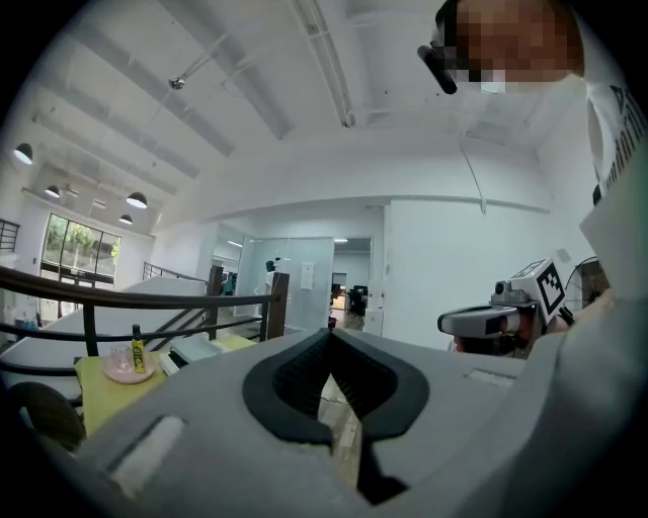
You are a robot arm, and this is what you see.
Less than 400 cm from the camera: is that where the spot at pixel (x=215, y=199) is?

Yes

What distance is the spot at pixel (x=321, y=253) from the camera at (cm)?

That's 382.7 cm.

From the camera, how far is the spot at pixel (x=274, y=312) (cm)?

Its depth is about 167.8 cm.

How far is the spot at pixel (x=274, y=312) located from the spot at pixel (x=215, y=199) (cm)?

255.3 cm

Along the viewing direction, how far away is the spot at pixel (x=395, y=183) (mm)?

1526 mm, roughly.

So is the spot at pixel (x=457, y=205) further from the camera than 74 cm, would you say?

Yes

